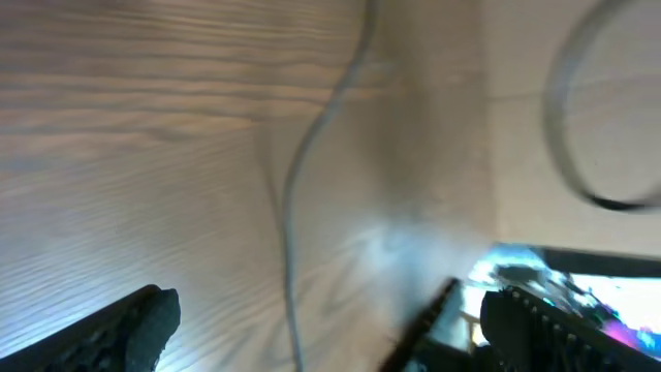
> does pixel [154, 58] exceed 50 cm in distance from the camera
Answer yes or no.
no
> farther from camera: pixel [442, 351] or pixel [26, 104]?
pixel [442, 351]
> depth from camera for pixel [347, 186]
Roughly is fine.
about 42 cm
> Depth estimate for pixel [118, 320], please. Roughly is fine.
about 7 cm
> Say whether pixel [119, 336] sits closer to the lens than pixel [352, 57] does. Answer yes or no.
yes
